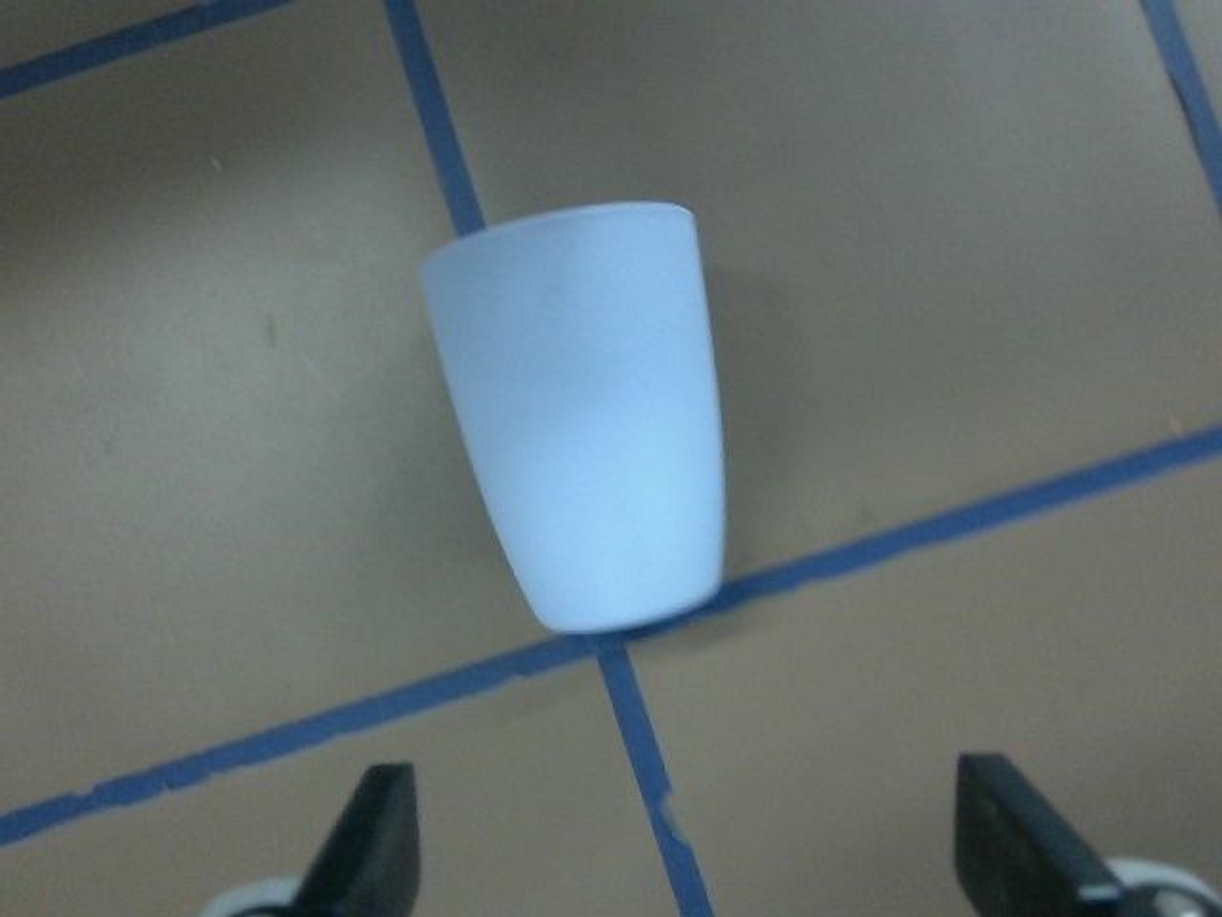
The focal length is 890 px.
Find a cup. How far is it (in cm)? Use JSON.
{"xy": [566, 314], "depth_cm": 21.8}
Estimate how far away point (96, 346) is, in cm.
29.6
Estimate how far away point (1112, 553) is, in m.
0.285
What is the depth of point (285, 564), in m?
0.291
